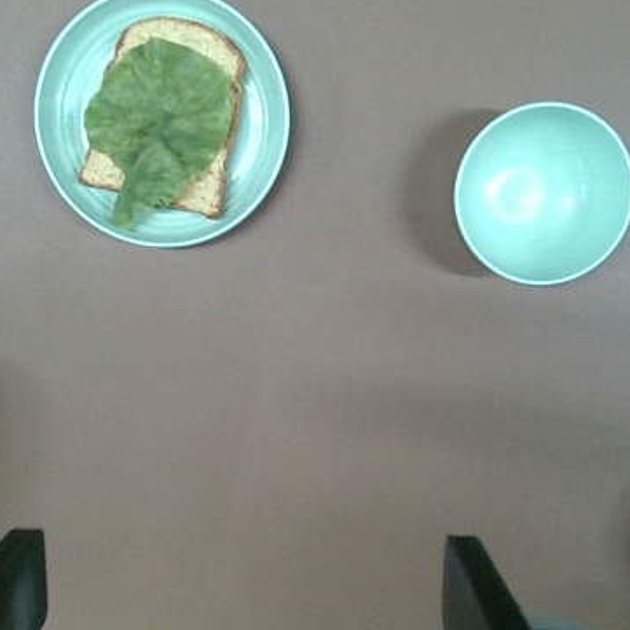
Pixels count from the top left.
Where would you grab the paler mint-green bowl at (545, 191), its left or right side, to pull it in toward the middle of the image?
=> left
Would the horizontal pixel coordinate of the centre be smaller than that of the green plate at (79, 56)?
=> no
